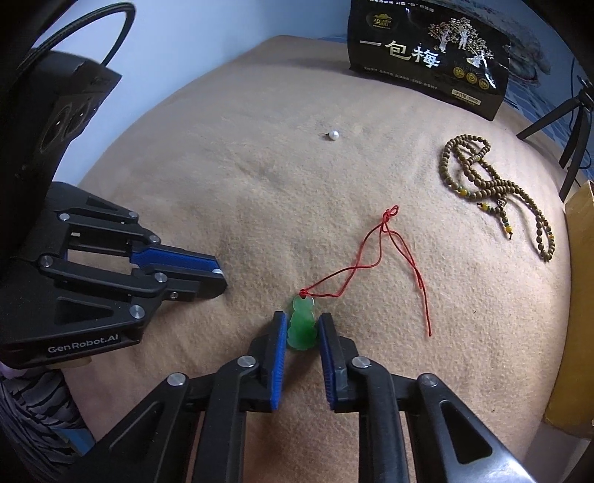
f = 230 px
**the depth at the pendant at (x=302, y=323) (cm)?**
12.0 cm.

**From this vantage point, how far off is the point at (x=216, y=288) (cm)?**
13.3 cm.

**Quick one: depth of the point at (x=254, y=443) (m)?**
0.096 m.

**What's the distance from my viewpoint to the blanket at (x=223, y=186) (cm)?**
17.3 cm.

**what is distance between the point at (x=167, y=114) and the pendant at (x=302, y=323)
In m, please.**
0.363 m.

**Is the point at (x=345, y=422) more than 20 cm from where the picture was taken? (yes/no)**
No.

